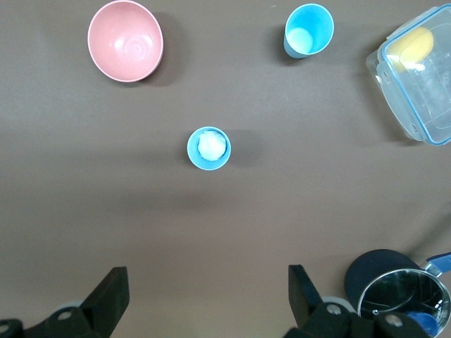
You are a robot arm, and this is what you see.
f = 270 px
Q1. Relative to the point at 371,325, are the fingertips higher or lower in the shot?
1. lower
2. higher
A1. 2

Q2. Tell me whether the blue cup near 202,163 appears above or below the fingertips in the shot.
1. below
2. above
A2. 2

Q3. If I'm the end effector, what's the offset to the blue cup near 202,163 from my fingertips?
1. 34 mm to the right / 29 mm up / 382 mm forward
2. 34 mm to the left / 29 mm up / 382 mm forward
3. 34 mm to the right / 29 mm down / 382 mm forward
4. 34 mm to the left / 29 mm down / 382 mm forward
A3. 2

